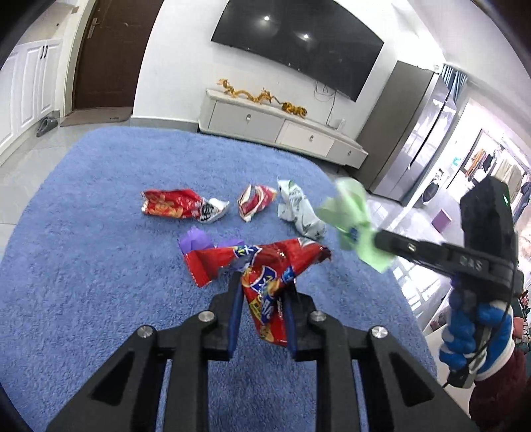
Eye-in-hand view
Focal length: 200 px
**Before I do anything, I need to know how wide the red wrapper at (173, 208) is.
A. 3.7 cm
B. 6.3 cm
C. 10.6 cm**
A.

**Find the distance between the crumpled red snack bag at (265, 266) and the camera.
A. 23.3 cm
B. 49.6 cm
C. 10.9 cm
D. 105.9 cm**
C.

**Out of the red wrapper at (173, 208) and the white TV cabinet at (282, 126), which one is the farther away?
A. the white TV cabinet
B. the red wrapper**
A.

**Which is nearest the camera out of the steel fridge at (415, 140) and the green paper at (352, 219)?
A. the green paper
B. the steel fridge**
A.

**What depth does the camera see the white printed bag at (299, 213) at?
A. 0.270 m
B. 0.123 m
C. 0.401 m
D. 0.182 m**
A.

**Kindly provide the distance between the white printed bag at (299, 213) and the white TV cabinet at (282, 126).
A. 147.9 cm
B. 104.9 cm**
A.

